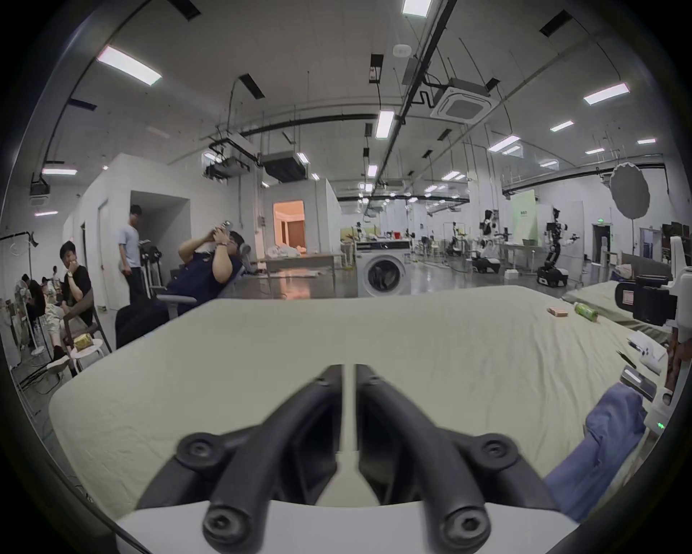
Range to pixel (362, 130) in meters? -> 6.59 m
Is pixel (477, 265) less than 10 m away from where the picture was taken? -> Yes
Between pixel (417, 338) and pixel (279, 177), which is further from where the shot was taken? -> Pixel (279, 177)
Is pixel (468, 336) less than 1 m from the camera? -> Yes
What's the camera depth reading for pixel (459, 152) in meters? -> 6.47 m
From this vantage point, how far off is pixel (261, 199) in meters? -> 6.57 m
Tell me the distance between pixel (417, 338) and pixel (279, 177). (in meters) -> 6.89 m
